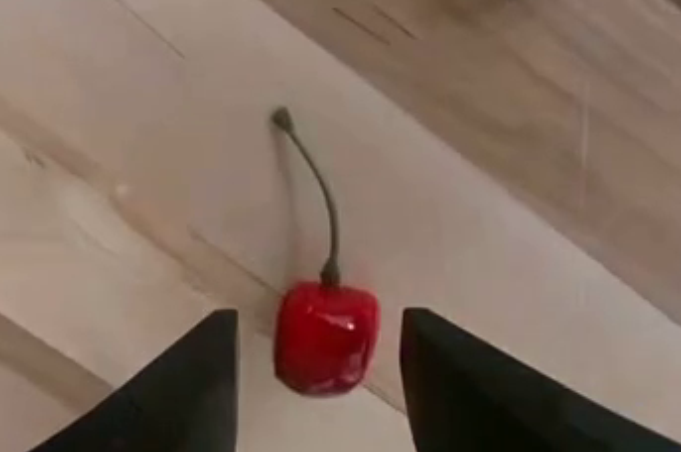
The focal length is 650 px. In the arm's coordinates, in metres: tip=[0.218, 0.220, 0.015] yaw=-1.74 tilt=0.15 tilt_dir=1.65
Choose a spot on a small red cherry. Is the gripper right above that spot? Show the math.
Small red cherry: pixel (326, 320)
Where the gripper would land: (334, 297)
Error right in the picture ≈ -0.001 m
Error up in the picture ≈ -0.004 m
Picture right, in the arm's axes = (cos(yaw), sin(yaw)) = (cos(-1.74), sin(-1.74)) = (-0.168, -0.986)
Picture up, in the arm's axes = (-sin(yaw), cos(yaw)) = (0.986, -0.168)
Move = error right × picture right + error up × picture up = -0.001 × (-0.168, -0.986) + (-0.004) × (0.986, -0.168) = (-0.004, 0.002) m
New position = tip + move = (0.218, 0.220) + (-0.004, 0.002) = (0.214, 0.222) m
Distance to move = √((-0.004)² + 0.002²) = 0.004 m
Lined up (within 0.02 m)? 0.004 < 0.02, so yes
